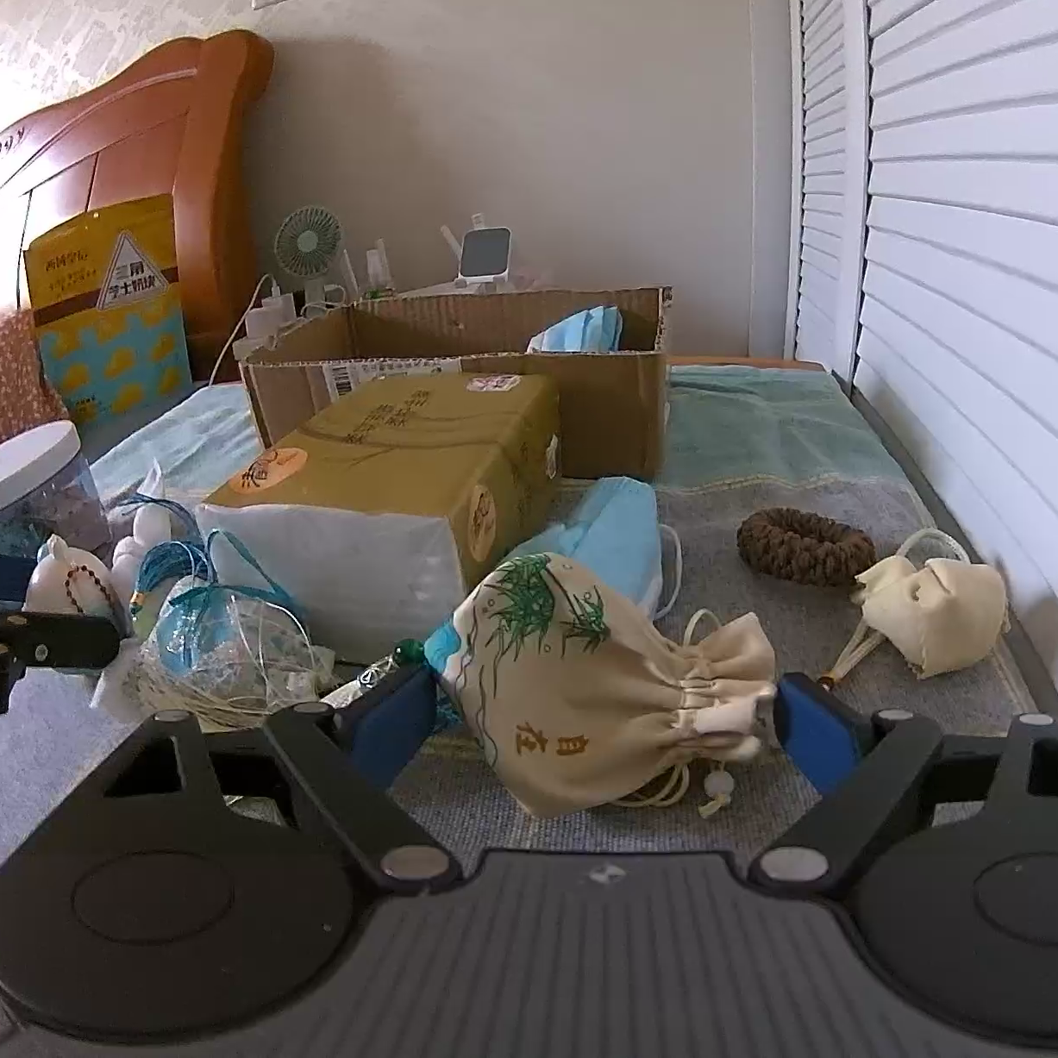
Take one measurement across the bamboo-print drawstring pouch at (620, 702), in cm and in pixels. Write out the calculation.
Physical span ≈ 5.1 cm
Edge pixels: (572, 558), (647, 783)
Apparent span = √((647 − 572)² + (783 − 558)²) = 237 px
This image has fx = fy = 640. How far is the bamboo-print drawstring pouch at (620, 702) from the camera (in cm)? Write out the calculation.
Distance = focal length × physical span / apparent span = 640 × 5.1 / 237 = 13.8 cm
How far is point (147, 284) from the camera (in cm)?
70.8
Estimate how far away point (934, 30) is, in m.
0.230
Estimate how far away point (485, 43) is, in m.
0.773
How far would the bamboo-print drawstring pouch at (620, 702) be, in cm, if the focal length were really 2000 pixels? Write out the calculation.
Distance = focal length × physical span / apparent span = 2000 × 5.1 / 237 = 43.0 cm
